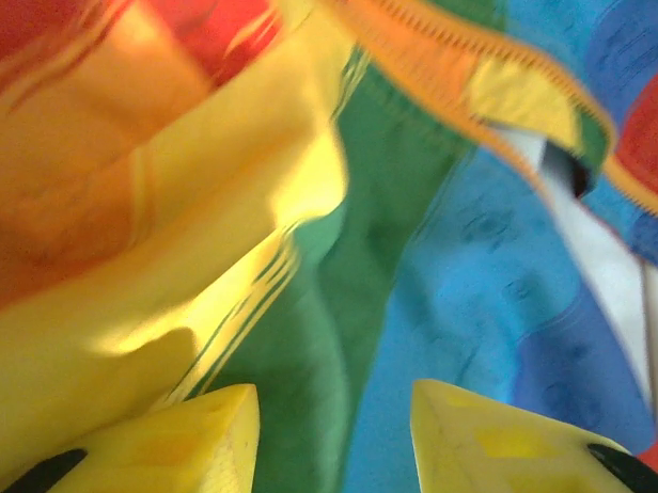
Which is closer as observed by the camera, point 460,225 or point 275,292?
point 275,292

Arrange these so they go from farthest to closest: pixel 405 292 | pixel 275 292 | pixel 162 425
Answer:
pixel 405 292 → pixel 275 292 → pixel 162 425

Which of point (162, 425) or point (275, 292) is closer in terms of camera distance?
point (162, 425)

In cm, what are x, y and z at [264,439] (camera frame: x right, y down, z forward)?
(-1.5, 4.4, 9.5)

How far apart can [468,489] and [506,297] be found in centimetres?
10.0

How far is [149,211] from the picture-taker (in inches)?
3.52

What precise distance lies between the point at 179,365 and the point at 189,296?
0.015 meters

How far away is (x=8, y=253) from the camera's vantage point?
8.1cm

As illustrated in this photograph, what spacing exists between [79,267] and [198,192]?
1.13 inches

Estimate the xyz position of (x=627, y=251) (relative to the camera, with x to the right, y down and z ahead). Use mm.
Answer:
(166, 3, 230)

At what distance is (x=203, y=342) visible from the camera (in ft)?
0.277

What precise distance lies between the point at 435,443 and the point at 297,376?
0.036 metres

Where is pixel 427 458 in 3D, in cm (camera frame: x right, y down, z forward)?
(1.9, 4.1, 7.9)

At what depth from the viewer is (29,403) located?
0.067m

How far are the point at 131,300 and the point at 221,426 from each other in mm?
28

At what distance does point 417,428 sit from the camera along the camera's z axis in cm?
8.8

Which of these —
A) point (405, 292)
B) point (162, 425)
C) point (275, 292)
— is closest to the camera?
point (162, 425)

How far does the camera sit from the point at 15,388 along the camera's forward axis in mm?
66

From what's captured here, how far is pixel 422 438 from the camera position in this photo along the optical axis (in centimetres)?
8.4

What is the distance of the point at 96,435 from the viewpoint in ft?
0.226

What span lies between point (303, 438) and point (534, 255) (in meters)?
0.103

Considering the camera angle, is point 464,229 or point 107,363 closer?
point 107,363

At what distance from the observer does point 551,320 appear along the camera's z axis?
153 mm
